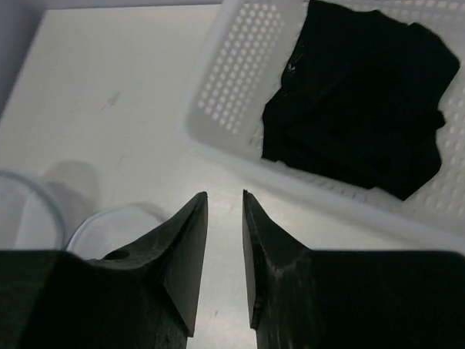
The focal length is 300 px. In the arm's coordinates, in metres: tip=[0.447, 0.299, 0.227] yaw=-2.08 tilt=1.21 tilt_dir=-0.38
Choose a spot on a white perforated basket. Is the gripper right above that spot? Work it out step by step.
White perforated basket: pixel (252, 40)
Spot straight below the gripper: (293, 233)
Offset right in the picture ≈ -0.025 m
Offset up in the picture ≈ 0.211 m
Picture right, in the arm's axes = (cos(yaw), sin(yaw)) = (cos(-2.08), sin(-2.08)) = (-0.487, -0.873)
Picture up, in the arm's axes = (-sin(yaw), cos(yaw)) = (0.873, -0.487)
Move = offset right × picture right + offset up × picture up = -0.025 × (-0.487, -0.873) + 0.211 × (0.873, -0.487) = (0.196, -0.081) m
Target = tip + move = (0.447, 0.299) + (0.196, -0.081) = (0.643, 0.218) m
Length of the move = √(0.196² + (-0.081)²) = 0.212 m
Lined up (within 0.02 m)? 0.212 ≥ 0.02, so no
